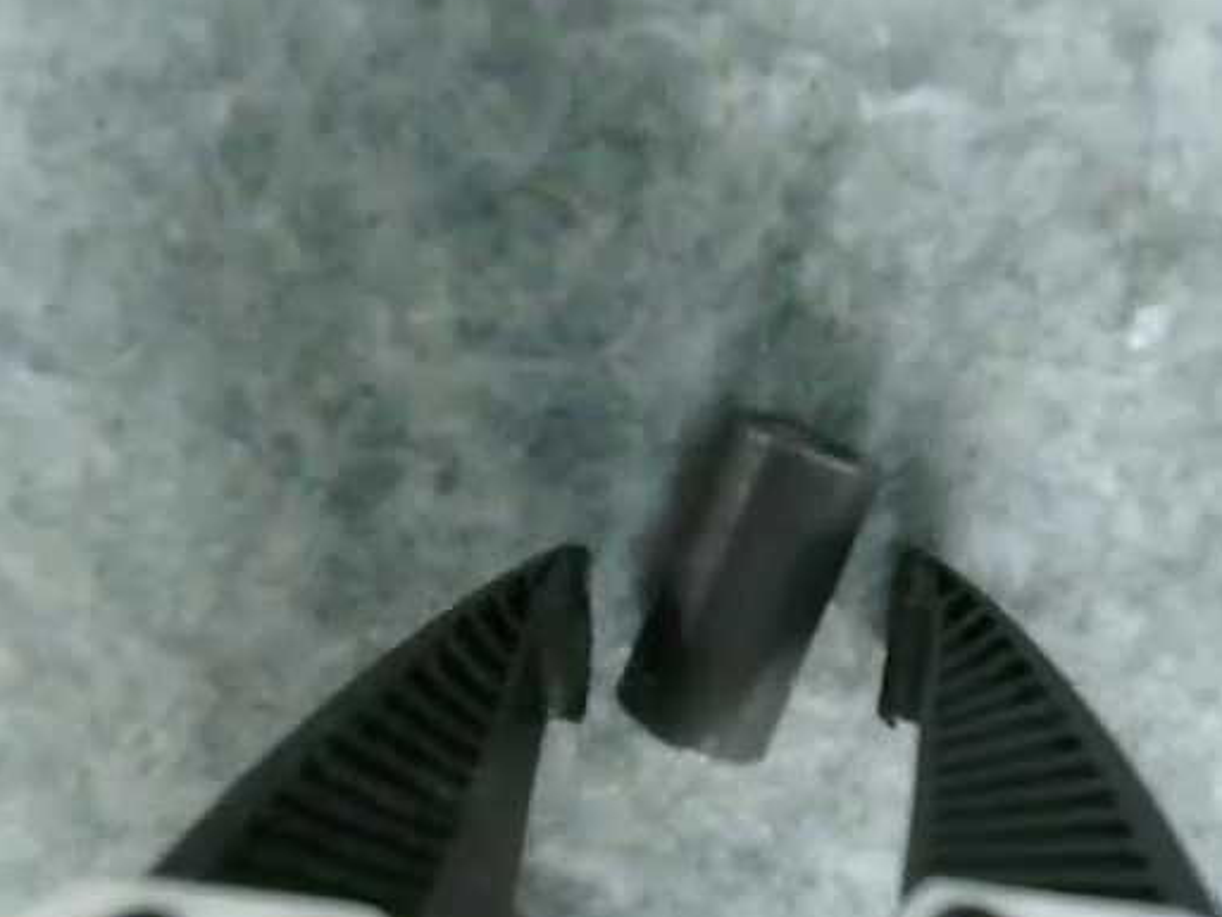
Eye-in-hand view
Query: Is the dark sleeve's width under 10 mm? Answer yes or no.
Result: No.
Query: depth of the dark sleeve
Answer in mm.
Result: 115 mm, roughly.
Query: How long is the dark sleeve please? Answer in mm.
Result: 38 mm or so.
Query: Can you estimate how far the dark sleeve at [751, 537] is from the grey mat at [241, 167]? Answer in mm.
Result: It comes to 75 mm.
